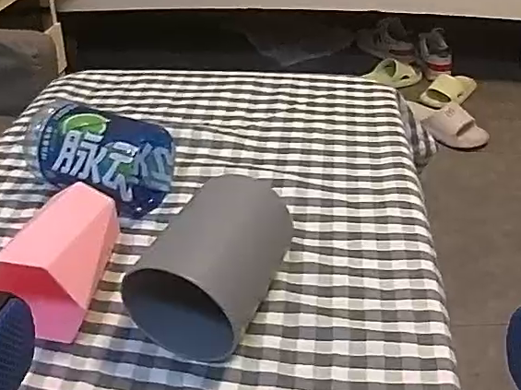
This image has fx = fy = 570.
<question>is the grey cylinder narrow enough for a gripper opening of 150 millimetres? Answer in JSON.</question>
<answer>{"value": true}</answer>
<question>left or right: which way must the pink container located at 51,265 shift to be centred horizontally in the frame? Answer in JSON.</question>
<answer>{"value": "right"}</answer>
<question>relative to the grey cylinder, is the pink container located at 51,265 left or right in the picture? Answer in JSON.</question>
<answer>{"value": "left"}</answer>
